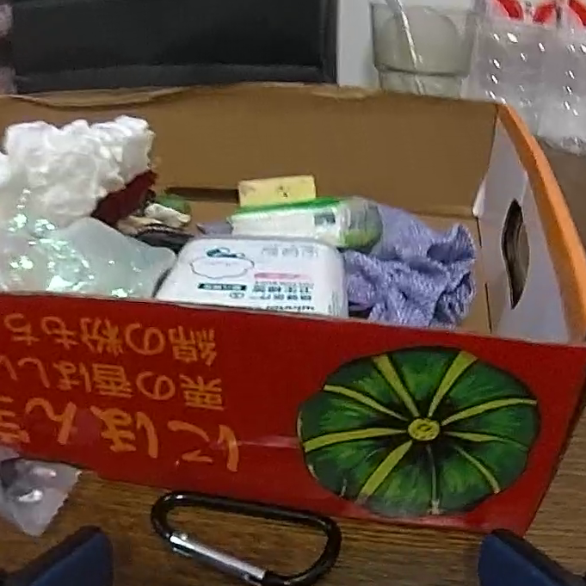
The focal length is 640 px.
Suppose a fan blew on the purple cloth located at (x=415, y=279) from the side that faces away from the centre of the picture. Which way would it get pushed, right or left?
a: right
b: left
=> b
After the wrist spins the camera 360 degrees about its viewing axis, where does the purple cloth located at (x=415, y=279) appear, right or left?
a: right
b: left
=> a
